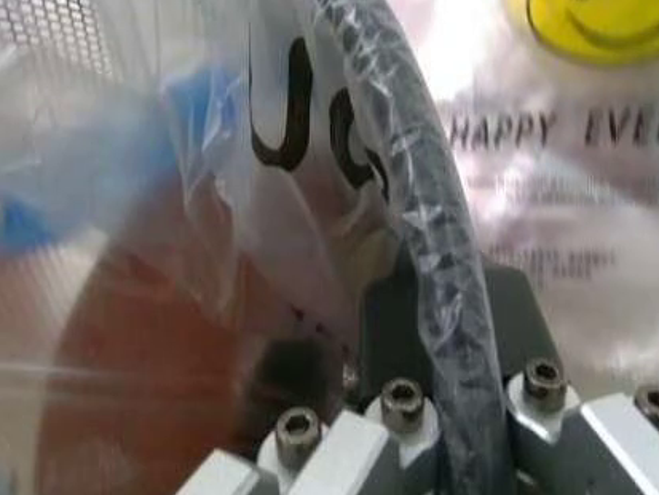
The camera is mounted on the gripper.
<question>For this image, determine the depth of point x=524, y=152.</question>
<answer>Approximately 30.0 cm</answer>
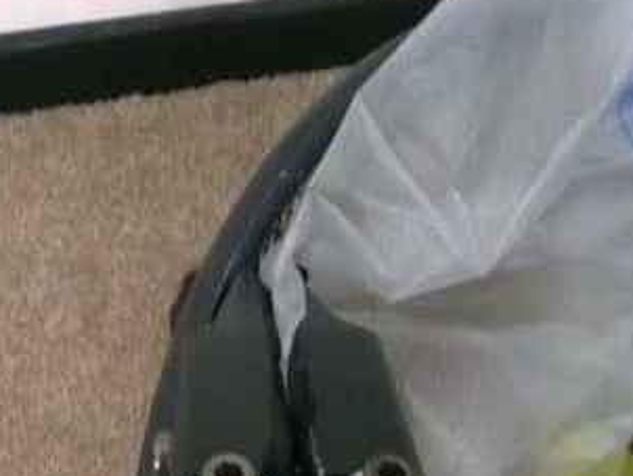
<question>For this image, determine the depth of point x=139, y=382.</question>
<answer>Approximately 38.8 cm</answer>
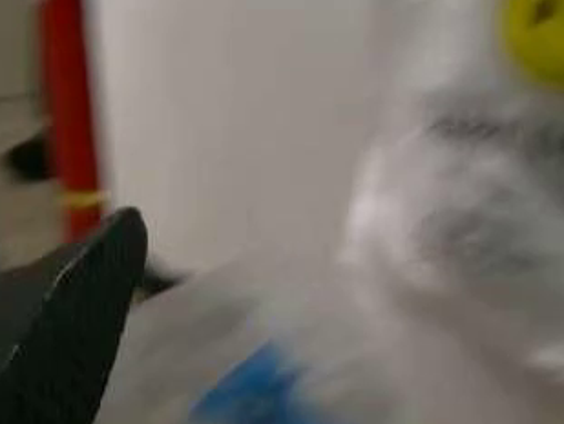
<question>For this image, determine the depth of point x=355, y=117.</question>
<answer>Approximately 54.2 cm</answer>
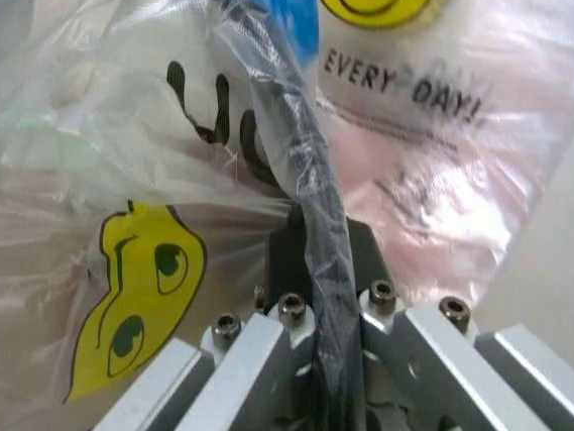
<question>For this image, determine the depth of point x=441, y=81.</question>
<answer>Approximately 24.1 cm</answer>
